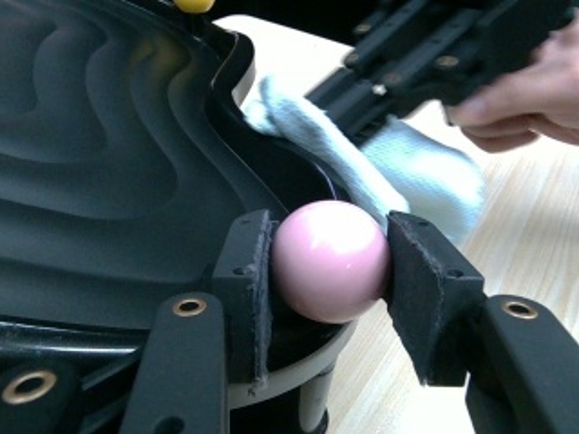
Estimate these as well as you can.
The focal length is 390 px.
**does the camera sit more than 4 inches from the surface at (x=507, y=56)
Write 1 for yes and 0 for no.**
1

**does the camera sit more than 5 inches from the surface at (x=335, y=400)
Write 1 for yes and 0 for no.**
1

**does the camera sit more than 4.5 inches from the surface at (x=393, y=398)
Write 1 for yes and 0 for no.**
1

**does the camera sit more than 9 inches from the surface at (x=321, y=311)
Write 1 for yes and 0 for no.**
0

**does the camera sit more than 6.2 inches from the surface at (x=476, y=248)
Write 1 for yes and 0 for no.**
1

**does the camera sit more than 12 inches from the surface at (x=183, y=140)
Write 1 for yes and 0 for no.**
0

